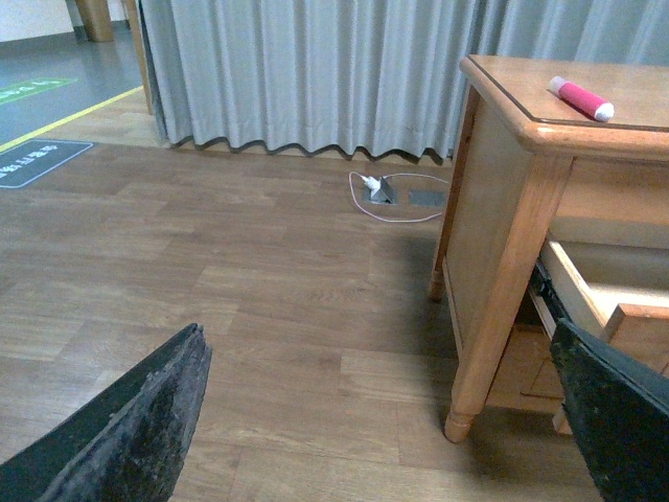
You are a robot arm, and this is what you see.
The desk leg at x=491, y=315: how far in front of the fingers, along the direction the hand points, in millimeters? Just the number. 320
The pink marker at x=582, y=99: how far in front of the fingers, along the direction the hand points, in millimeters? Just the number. 336
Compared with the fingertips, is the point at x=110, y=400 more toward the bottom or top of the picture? bottom
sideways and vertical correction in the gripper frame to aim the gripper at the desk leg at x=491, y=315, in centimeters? 18.1 to the right, then 24.1 down
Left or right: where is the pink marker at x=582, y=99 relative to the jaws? right
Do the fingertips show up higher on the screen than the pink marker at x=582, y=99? no
